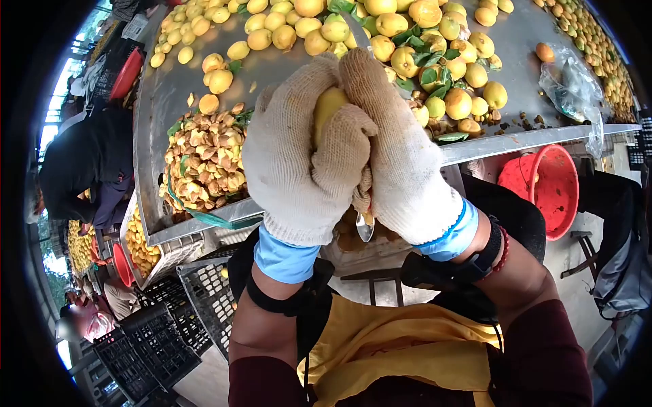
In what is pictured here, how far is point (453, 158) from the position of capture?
0.781 feet

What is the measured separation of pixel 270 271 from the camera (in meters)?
0.18

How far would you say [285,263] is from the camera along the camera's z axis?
0.556 ft

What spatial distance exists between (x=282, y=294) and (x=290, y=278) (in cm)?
2.5

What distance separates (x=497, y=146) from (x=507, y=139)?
0.03 metres

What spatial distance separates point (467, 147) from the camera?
23.4 centimetres

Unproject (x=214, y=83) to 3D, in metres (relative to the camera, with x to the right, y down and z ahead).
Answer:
(-0.256, -0.245, 0.296)

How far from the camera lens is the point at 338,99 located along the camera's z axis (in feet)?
0.35

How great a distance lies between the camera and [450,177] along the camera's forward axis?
44.4 centimetres

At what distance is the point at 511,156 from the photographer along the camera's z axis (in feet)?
2.17

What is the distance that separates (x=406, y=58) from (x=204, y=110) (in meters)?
0.38

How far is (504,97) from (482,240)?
26.6 cm

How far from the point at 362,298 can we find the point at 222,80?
83.3 centimetres

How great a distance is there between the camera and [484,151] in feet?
0.76

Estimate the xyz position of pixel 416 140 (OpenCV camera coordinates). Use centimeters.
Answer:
(4.2, -4.0, 11.3)

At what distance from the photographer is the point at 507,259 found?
15.0 centimetres

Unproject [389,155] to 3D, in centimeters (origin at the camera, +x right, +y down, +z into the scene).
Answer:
(2.6, -3.1, 11.8)

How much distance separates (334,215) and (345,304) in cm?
27.9
